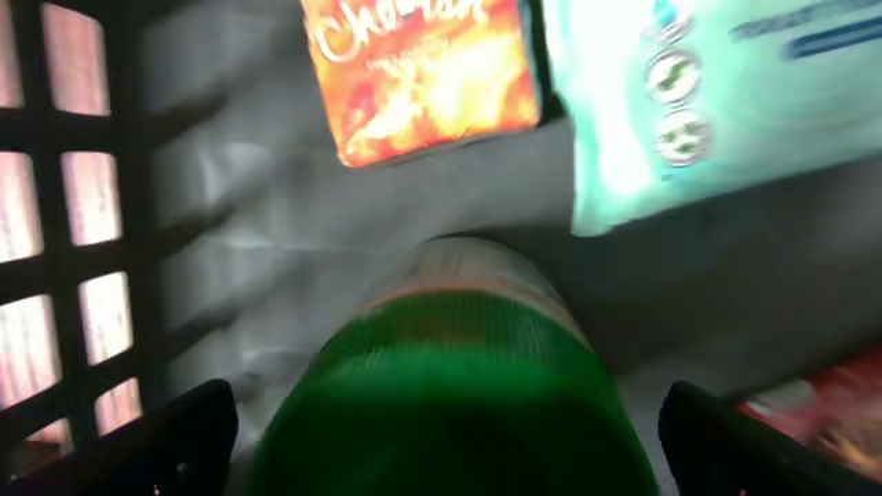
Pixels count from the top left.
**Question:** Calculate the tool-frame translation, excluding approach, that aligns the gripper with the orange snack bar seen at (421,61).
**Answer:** Left by 0.5 centimeters, up by 6.5 centimeters

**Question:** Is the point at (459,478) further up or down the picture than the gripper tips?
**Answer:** Down

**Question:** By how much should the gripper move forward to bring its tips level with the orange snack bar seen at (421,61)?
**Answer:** Roughly 4.4 centimeters

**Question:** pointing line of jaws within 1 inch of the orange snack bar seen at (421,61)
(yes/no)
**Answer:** No

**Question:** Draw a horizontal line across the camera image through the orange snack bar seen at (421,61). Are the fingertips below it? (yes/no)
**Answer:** Yes

